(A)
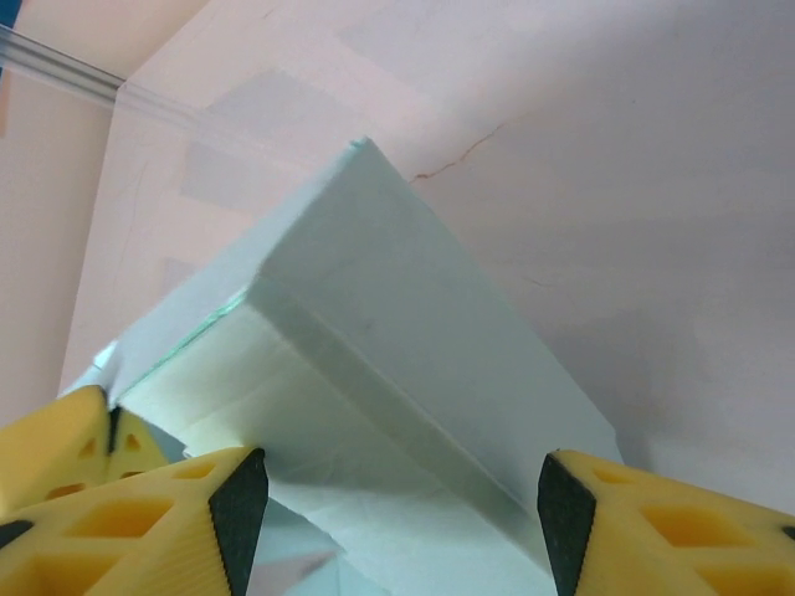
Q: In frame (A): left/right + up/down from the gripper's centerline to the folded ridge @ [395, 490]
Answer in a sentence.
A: Pointing the fingers straight at the folded ridge @ [395, 490] calls for a shift of 0.1 centimeters to the left and 0.2 centimeters down.
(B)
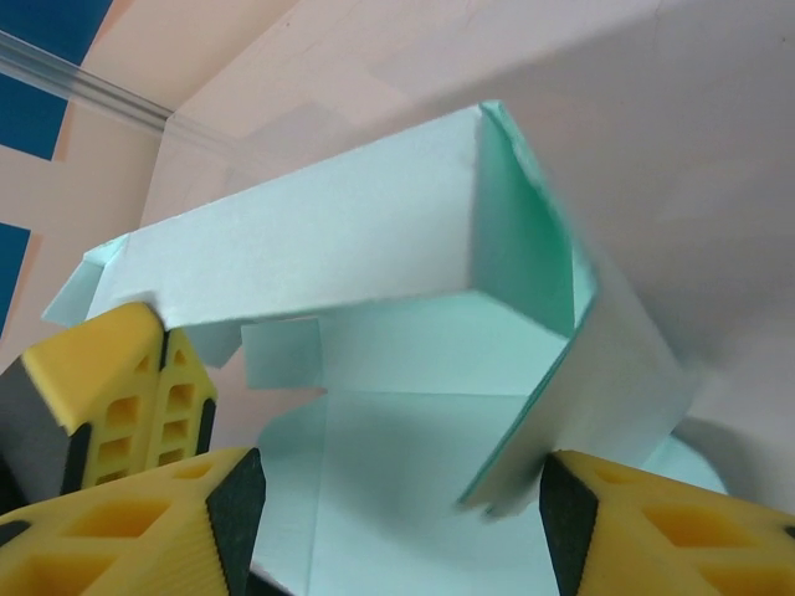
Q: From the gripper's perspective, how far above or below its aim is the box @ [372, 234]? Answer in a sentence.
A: Relative to where the jaws point in the wrist view, the box @ [372, 234] is 4.0 centimeters up.
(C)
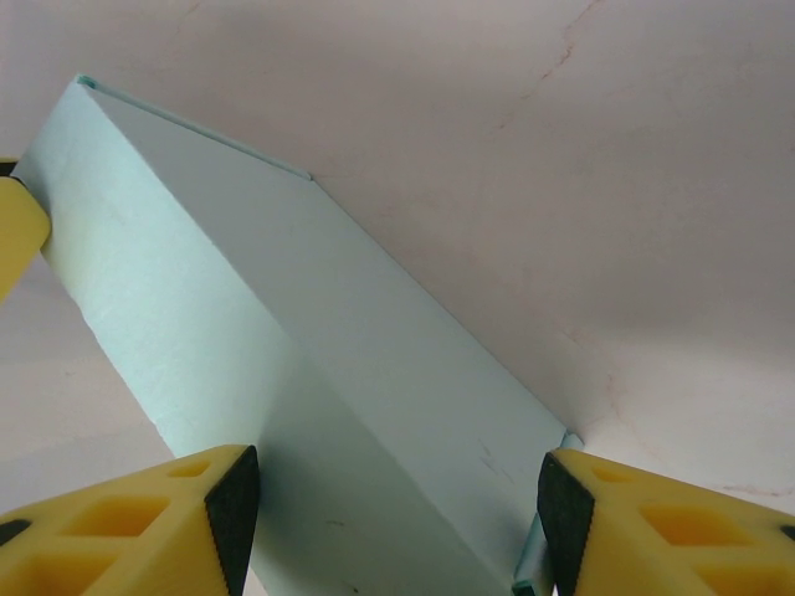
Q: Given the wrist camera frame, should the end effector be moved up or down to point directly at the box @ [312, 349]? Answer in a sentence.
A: In the wrist camera image, pointing straight at the box @ [312, 349] requires the gripper to move up.
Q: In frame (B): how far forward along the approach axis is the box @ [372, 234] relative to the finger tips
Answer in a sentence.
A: Looking down the gripper's axis, the fingertips are behind the box @ [372, 234] by 2.2 centimeters.
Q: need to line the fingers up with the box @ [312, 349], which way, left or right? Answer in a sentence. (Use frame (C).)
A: The lateral correction needed for the box @ [312, 349] is to the left.
